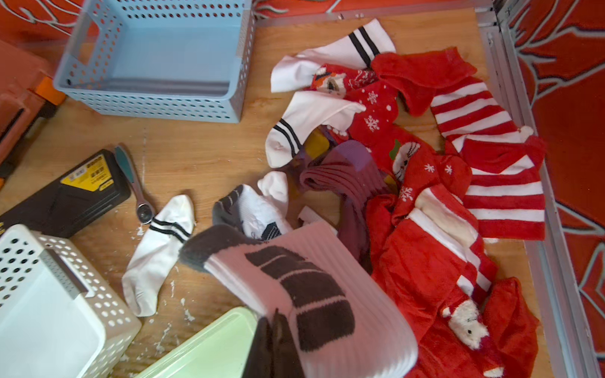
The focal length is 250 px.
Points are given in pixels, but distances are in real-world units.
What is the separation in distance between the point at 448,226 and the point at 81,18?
623 mm

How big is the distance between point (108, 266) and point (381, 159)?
440mm

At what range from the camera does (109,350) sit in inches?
11.13

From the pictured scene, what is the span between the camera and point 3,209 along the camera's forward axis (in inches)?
15.12

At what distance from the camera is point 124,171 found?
389 mm

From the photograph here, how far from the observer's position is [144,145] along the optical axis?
1.351 ft

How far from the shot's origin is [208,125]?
41.9 centimetres

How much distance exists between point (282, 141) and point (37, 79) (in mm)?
452

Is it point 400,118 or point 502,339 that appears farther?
point 400,118

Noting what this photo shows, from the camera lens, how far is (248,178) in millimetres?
395

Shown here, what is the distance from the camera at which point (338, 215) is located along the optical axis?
0.378 m

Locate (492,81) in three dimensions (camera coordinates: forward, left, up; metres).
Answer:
(0.448, -0.305, 0.164)

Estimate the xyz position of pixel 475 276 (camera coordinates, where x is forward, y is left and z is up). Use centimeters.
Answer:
(32.1, -19.8, -9.5)

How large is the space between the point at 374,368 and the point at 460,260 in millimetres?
247

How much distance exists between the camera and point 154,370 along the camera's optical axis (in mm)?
278

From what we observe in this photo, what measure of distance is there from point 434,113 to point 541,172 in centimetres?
17.4

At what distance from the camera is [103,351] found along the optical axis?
26.6 cm

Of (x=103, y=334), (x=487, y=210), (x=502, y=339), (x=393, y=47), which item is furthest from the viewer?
(x=393, y=47)

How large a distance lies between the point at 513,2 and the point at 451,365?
21.32 inches

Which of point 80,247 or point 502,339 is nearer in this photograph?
point 502,339

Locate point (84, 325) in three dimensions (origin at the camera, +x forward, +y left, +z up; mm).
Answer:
(337, 323, -189)

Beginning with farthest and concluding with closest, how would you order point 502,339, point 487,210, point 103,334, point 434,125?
point 434,125, point 487,210, point 502,339, point 103,334

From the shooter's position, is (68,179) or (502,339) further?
(68,179)
